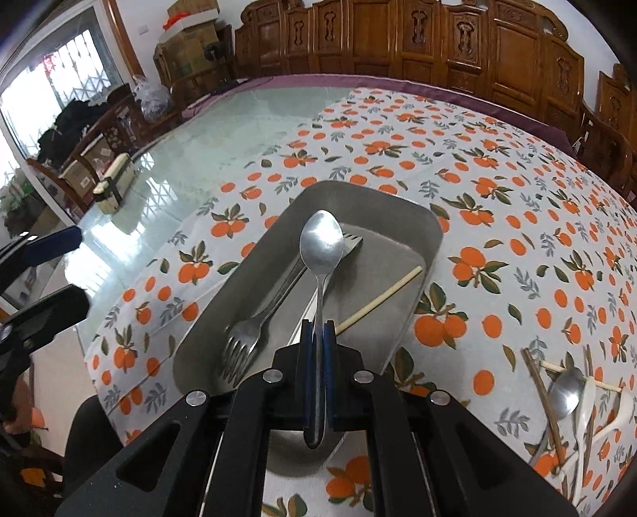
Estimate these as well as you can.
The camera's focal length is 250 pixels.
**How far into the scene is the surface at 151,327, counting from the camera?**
About 22 cm.

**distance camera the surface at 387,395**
Roughly 7 cm from the viewpoint.

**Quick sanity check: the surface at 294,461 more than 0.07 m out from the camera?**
yes

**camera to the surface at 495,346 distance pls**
That's 16 cm.

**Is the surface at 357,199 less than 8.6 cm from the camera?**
no

